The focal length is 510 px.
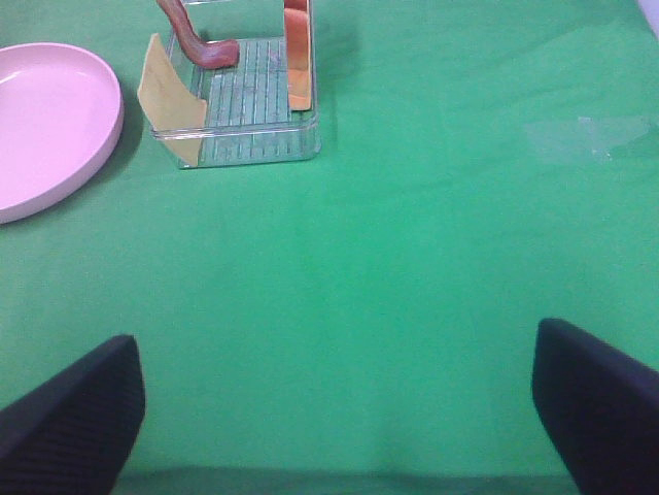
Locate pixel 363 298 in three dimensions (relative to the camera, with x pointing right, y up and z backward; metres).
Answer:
(0.024, -0.049, -0.361)

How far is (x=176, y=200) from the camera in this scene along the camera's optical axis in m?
0.420

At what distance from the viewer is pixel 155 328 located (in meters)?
0.359

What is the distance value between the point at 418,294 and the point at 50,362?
9.99 inches

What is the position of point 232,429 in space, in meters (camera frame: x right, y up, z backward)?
(-0.060, -0.123, -0.318)

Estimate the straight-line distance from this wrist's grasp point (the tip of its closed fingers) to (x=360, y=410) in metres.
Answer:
0.216

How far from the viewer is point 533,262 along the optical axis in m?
0.368

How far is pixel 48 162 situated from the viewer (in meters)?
0.446

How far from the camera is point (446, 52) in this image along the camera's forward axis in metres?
0.501

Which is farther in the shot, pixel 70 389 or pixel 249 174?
pixel 249 174

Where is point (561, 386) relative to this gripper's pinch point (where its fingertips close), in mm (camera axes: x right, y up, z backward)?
(48, -1, 12)

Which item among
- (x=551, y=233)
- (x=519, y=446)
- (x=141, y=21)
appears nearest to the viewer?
(x=519, y=446)

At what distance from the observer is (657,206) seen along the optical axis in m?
0.387

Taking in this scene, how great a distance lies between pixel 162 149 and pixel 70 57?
14.6cm

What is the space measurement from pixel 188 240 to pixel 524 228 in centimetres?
25.4

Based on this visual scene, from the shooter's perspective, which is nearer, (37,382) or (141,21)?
(37,382)

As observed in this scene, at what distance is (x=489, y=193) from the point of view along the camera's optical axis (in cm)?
40.4

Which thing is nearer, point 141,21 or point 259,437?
point 259,437

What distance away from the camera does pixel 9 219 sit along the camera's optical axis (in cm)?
40.1

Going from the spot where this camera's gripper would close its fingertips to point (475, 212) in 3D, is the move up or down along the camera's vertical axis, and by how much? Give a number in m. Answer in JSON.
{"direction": "up", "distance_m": 0.043}

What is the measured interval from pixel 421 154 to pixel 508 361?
0.182 meters

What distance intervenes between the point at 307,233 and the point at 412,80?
0.192 metres

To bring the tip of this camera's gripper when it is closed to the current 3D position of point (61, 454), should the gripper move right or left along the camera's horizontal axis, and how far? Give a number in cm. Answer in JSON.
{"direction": "left", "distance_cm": 4.5}

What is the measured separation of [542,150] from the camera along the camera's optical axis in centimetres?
42.5

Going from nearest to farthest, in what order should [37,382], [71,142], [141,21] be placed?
[37,382] → [71,142] → [141,21]

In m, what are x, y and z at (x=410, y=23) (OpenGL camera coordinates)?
(0.083, 0.210, -0.530)

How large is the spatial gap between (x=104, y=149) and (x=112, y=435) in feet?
1.218
